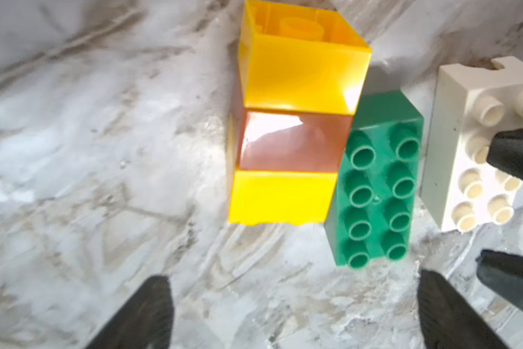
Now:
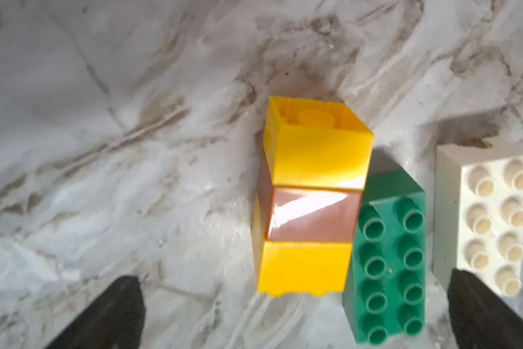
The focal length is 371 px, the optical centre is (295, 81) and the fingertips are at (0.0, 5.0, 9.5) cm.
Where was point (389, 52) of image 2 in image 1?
out of view
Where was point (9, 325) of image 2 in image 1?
out of view
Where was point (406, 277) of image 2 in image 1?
[394, 205]
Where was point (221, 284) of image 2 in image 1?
[194, 206]
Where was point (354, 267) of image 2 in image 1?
[338, 195]
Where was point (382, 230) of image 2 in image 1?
[371, 157]
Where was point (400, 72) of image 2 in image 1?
out of view
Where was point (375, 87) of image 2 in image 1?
out of view
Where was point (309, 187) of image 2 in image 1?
[289, 111]
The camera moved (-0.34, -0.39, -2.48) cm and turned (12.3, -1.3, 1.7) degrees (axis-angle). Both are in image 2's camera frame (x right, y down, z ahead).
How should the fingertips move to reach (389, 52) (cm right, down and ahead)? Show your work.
Same point in image 1: out of view, so can't triangulate
Depth ≈ 15.0 cm
Right of the camera = (x − centre x) × depth / focal length = (389 − 295) × 15.0 / 371 = 3.8 cm
Down from the camera = (y − centre y) × depth / focal length = (52 − 81) × 15.0 / 371 = -1.2 cm
From the fingertips = (right, down, depth) − fingertips = (3.8, -1.2, 15.0) − (0.0, 5.0, 9.5) = (3.8, -6.2, 5.5) cm
Between the fingers? no
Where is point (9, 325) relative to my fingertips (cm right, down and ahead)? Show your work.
Same point in image 1: out of view, so can't triangulate
Depth ≈ 14.9 cm
Right of the camera ≈ -11.5 cm
Down from the camera ≈ 9.1 cm
From the fingertips = (right, down, depth) − fingertips = (-11.5, 9.1, 14.9) − (0.0, 5.0, 9.5) = (-11.5, 4.1, 5.4) cm
Between the fingers? no
